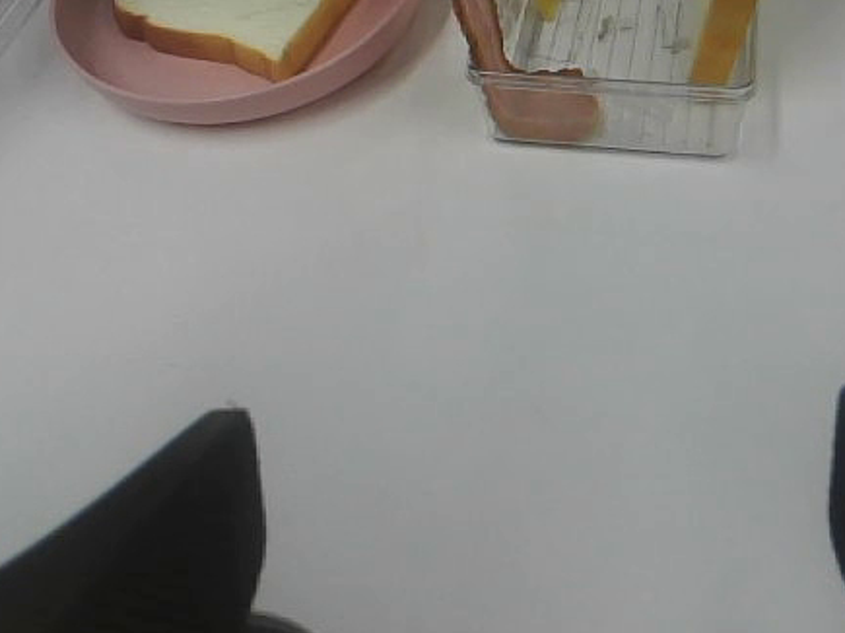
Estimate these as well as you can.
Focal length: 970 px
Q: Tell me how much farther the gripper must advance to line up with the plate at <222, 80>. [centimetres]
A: 41.0
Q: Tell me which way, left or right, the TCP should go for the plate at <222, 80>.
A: left
